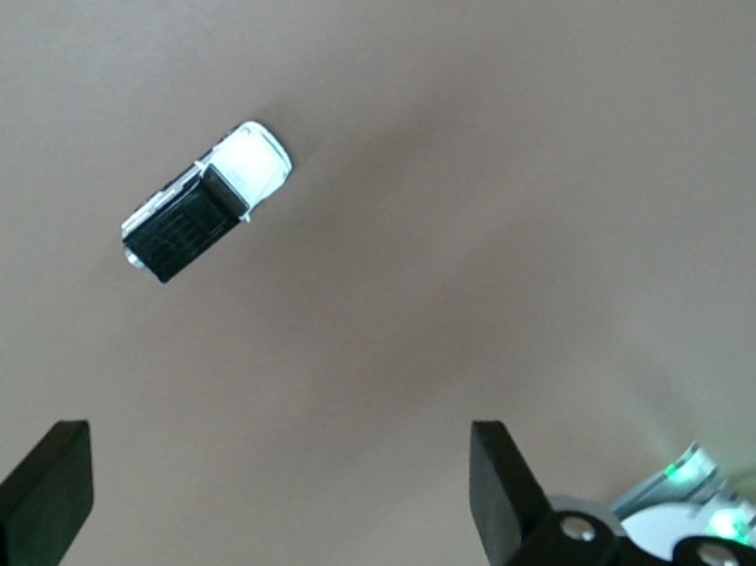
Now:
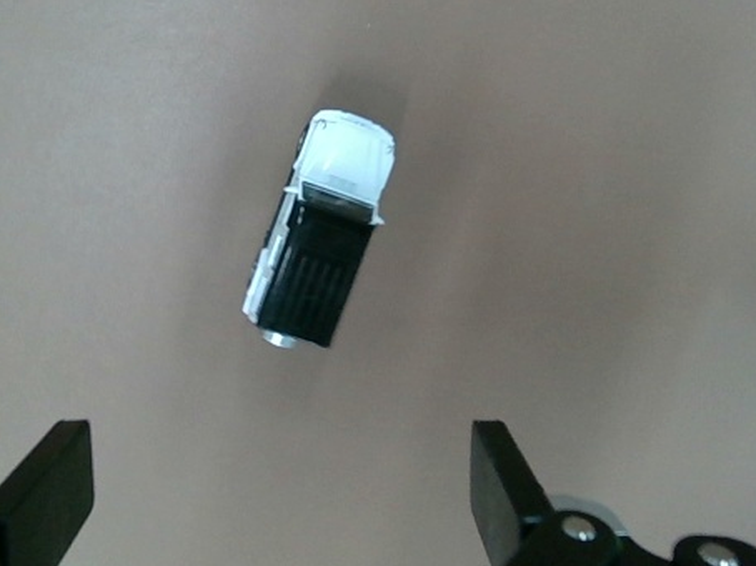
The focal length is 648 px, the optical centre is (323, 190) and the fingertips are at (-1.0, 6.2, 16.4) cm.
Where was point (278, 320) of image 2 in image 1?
[140, 246]
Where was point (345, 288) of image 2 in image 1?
[198, 250]
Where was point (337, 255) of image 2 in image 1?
[204, 225]
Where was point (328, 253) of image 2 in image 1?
[199, 221]
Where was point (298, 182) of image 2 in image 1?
[207, 162]
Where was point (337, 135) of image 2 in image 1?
[251, 145]
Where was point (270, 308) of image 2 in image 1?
[138, 235]
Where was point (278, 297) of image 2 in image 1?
[148, 231]
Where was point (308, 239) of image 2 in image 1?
[189, 204]
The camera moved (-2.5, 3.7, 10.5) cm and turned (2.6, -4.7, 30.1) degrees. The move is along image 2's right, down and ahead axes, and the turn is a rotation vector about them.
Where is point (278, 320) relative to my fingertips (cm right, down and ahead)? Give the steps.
In image 1: (140, 246)
Lens distortion: small
Corrected for the turn = (140, 246) rotated by (-2.6, 4.7, -30.1) degrees = (252, 343)
Shift in x = 252 − 278 = -26 px
Pixels from centre = 252 − 323 = -71 px
Depth = (focal length × move right − pixels from centre × move ahead) / shift = (648 × (-2.5) − (-71) × 10.5) / (-26) = (-1620 − (-745.5)) / (-26) = -874.5 / (-26) = 33.6 cm
Right of the camera = (x − centre x) × depth / focal length = (278 − 323) × 33.6 / 648 = -2.3 cm
Down from the camera = (y − centre y) × depth / focal length = (320 − 190) × 33.6 / 648 = 6.7 cm
From the fingertips = (right, down, depth) − fingertips = (-2.3, 6.7, 33.6) − (-1.0, 6.2, 16.4) = (-1.3, 0.5, 17.2) cm
Is that point where the fingertips would close? no
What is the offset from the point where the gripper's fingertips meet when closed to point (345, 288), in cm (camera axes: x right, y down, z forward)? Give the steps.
In image 1: (198, 250)
Lens distortion: small
Corrected for the turn = (198, 250) rotated by (-2.6, 4.7, -30.1) degrees = (303, 319)
Shift in x = 303 − 345 = -42 px
Pixels from centre = 303 − 323 = -20 px
Depth = (focal length × move right − pixels from centre × move ahead) / shift = (648 × (-2.5) − (-20) × 10.5) / (-42) = (-1620 − (-210)) / (-42) = -1410 / (-42) = 33.6 cm
Right of the camera = (x − centre x) × depth / focal length = (345 − 323) × 33.6 / 648 = 1.1 cm
Down from the camera = (y − centre y) × depth / focal length = (288 − 190) × 33.6 / 648 = 5.1 cm
From the fingertips = (right, down, depth) − fingertips = (1.1, 5.1, 33.6) − (-1.0, 6.2, 16.4) = (2.1, -1.1, 17.2) cm
Is that point where the fingertips would close? no
